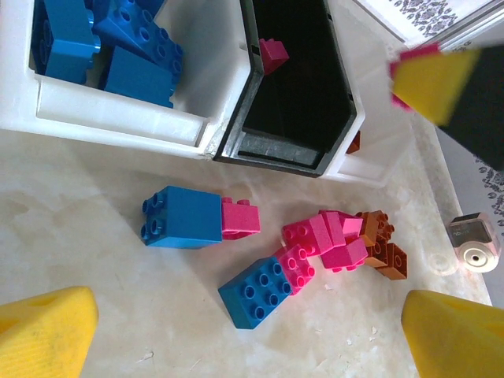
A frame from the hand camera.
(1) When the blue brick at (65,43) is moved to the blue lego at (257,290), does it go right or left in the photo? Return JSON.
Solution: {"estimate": "right"}
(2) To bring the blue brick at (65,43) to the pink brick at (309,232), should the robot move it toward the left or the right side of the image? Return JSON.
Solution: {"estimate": "right"}
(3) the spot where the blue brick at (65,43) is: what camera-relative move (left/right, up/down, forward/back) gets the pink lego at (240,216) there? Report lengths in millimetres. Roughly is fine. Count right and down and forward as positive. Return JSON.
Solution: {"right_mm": -87, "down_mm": -92, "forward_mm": -59}
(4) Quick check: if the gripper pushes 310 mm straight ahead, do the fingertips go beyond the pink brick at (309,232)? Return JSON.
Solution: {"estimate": true}
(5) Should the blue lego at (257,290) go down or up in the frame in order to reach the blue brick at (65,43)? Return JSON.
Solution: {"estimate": "up"}
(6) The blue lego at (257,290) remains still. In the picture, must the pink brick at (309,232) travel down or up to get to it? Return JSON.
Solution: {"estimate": "down"}
